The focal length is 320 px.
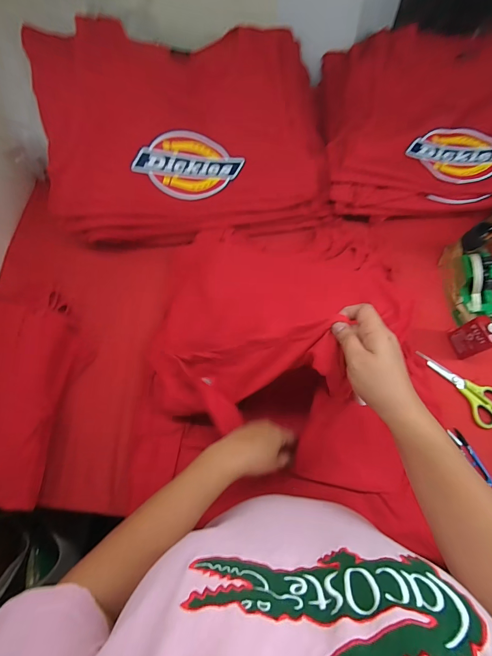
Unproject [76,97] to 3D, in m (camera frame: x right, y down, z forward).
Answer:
(-0.326, -0.443, 0.614)

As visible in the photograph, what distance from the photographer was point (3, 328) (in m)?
0.588

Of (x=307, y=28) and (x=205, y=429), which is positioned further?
(x=307, y=28)

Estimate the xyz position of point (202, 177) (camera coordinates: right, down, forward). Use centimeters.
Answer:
(-9.7, -33.7, 71.5)

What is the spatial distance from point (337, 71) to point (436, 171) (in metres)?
0.348

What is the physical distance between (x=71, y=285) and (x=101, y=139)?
309mm

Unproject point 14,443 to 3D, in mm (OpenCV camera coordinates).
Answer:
(-391, 195, 541)

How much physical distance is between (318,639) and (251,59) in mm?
889

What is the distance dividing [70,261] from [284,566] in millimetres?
712

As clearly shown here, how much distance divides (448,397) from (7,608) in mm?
689

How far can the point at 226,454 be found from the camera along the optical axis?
0.438 m

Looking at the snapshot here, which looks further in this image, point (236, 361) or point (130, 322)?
point (130, 322)

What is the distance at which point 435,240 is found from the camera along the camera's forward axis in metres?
0.707

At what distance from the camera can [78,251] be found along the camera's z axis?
71.9 cm

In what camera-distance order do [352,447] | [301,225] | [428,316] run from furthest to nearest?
[301,225] → [428,316] → [352,447]

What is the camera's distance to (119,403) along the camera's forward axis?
622mm

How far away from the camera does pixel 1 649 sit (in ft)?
0.821

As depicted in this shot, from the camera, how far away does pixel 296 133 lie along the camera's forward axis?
0.686 meters

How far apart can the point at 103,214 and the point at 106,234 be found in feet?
0.144

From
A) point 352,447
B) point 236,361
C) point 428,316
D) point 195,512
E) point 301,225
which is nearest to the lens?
point 195,512

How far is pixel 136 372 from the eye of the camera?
63.9 cm

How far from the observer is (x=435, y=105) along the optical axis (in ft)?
2.235

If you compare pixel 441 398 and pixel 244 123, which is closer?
pixel 441 398
